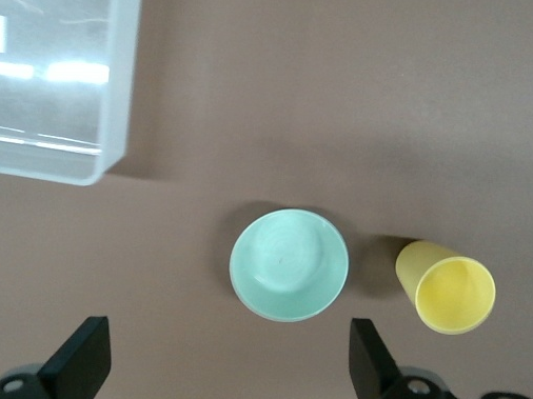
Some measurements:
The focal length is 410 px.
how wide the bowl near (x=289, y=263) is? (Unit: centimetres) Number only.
12.4
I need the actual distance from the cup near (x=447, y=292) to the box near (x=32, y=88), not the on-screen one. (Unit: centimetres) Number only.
47.4
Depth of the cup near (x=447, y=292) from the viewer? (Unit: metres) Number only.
0.414
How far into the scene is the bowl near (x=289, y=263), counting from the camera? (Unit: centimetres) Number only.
45.4
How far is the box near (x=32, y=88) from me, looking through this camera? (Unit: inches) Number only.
16.4
